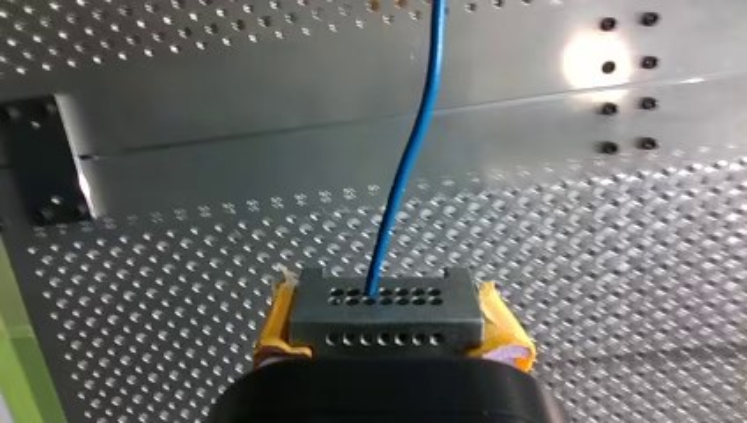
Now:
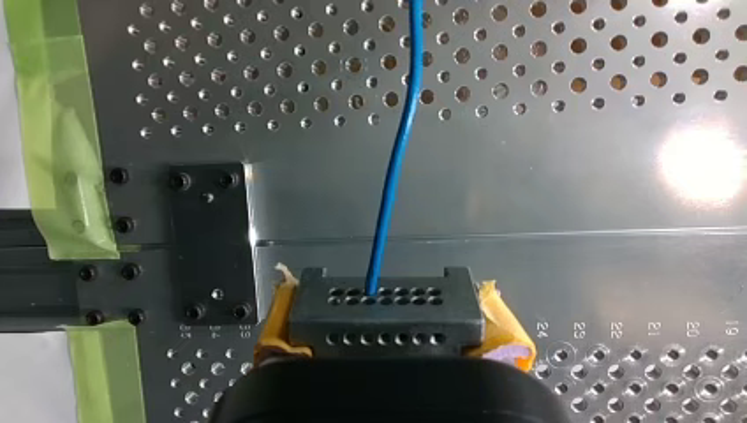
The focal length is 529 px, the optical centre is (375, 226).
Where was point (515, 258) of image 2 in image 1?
[274, 148]
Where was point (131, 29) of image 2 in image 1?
out of view
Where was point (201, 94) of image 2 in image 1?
[11, 42]
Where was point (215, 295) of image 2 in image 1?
[55, 200]
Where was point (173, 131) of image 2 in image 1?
out of view
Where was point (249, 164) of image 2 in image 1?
[62, 96]
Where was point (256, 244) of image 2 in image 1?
[79, 158]
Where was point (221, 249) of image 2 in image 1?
[52, 164]
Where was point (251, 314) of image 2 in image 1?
[85, 212]
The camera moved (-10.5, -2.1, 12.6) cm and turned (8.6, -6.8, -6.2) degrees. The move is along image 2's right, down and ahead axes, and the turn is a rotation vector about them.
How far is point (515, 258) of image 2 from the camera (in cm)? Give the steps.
In image 1: (274, 148)
Lens distortion: small
With the camera's turn undone = (274, 148) rotated by (-8.6, 6.8, 6.2) degrees = (343, 222)
Disparity in x = 343 - 515 = -172 px
Pixels from centre = 343 - 375 = -32 px
Depth = (focal length * move right - pixels from centre * move ahead) / disparity = (529 * (-10.5) - (-32) * 12.6) / (-172) = (-5554.5 - (-403.2)) / (-172) = -5151.3 / (-172) = 29.9 cm
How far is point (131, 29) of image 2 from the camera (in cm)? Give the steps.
In image 1: out of view, so can't triangulate
Estimated depth ≈ 31.3 cm
